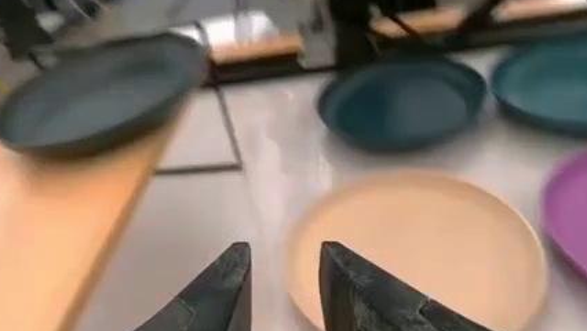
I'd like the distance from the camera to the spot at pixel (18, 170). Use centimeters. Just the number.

33.8

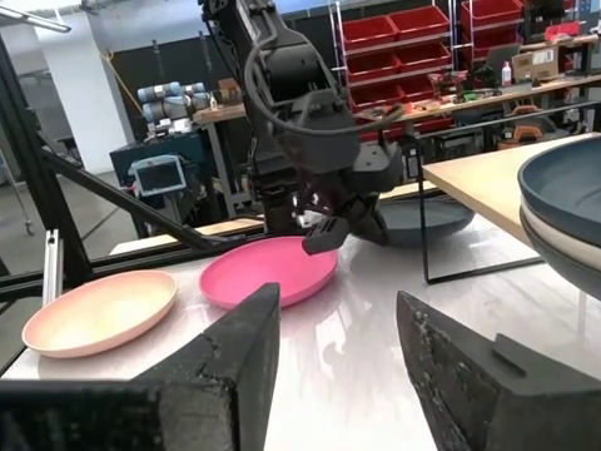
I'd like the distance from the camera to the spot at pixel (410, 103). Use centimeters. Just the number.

328.7

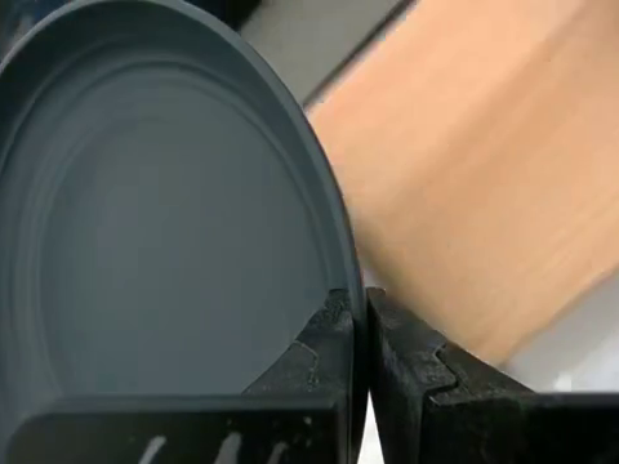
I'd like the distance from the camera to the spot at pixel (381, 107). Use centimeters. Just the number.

25.3

